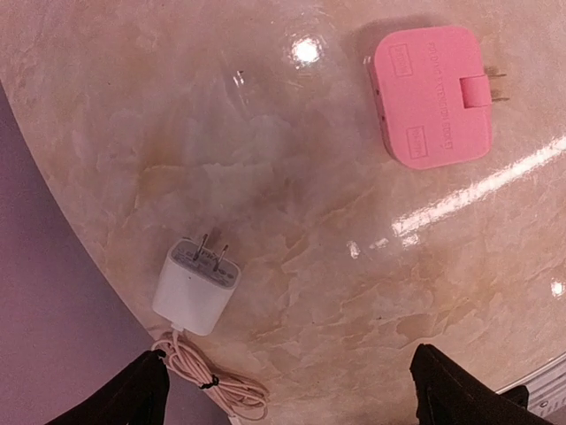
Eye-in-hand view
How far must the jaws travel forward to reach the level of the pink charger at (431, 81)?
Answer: Still 7.1 centimetres.
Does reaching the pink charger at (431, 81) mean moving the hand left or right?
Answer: From what I can see, right.
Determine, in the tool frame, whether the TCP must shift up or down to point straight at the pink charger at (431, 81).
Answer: Shift up.
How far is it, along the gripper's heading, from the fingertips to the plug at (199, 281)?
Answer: Roughly 6.5 centimetres.
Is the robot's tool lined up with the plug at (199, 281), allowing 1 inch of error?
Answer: No
